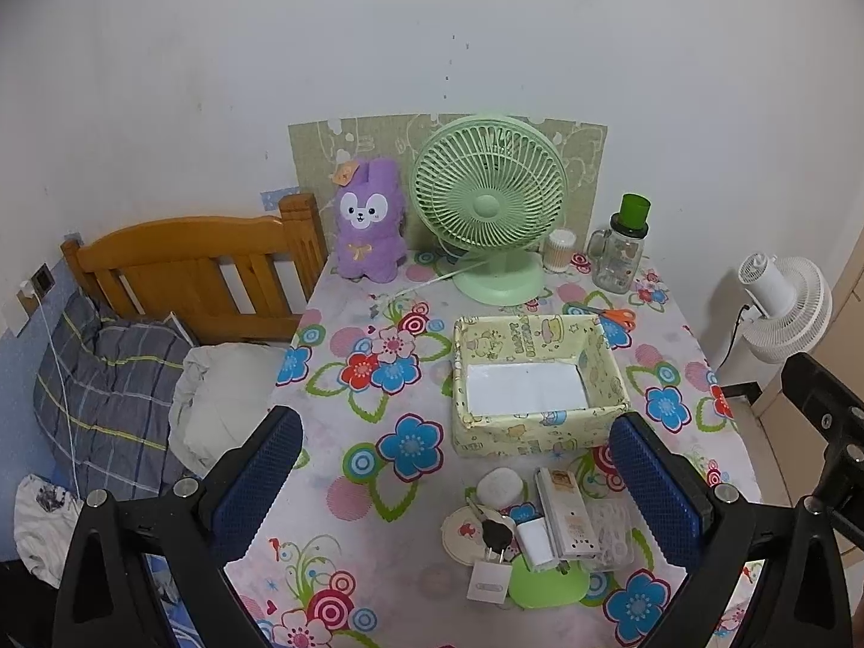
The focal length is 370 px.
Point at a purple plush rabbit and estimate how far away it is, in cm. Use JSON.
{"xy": [371, 204], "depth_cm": 61.9}
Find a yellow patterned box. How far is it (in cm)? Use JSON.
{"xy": [527, 343], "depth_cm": 49.7}
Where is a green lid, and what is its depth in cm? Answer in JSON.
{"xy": [634, 207], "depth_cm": 55.4}
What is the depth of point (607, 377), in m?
0.423
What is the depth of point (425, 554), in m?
0.335
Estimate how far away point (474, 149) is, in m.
0.425
